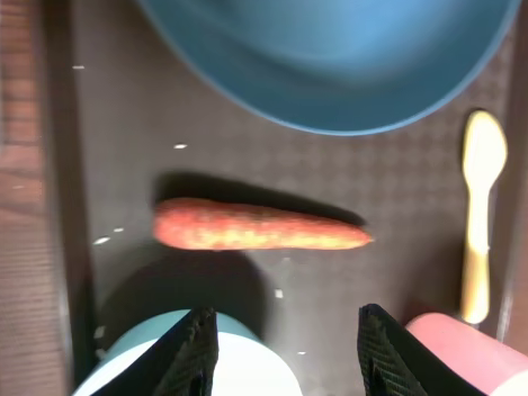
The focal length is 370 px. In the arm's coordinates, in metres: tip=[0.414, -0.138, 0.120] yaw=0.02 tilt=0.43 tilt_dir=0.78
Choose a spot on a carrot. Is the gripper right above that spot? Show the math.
Carrot: pixel (197, 223)
Going straight down, the gripper lands at: (220, 230)
Offset right in the image ≈ -0.011 m
Offset up in the image ≈ 0.004 m
Image right, in the arm's axes = (cos(yaw), sin(yaw)) = (cos(0.02), sin(0.02)) = (1.000, 0.020)
Image up, in the arm's axes = (-sin(yaw), cos(yaw)) = (-0.020, 1.000)
Move = offset right × image right + offset up × image up = -0.011 × (1.000, 0.020) + 0.004 × (-0.020, 1.000) = (-0.011, 0.004) m
Goal = tip + move = (0.414, -0.138) + (-0.011, 0.004) = (0.403, -0.134) m
Length of the move = √((-0.011)² + 0.004²) = 0.012 m
Lined up (within 0.02 m)? 0.012 < 0.02, so yes
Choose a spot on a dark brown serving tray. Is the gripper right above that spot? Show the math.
Dark brown serving tray: pixel (130, 105)
Going straight down, the gripper lands at: (220, 230)
Offset right in the image ≈ -0.042 m
Offset up in the image ≈ 0.063 m
Image right, in the arm's axes = (cos(yaw), sin(yaw)) = (cos(0.02), sin(0.02)) = (1.000, 0.020)
Image up, in the arm's axes = (-sin(yaw), cos(yaw)) = (-0.020, 1.000)
Move = offset right × image right + offset up × image up = -0.042 × (1.000, 0.020) + 0.063 × (-0.020, 1.000) = (-0.043, 0.062) m
Goal = tip + move = (0.414, -0.138) + (-0.043, 0.062) = (0.371, -0.076) m
Length of the move = √((-0.043)² + 0.062²) = 0.075 m
Lined up (within 0.02 m)? 0.075 ≥ 0.02, so no
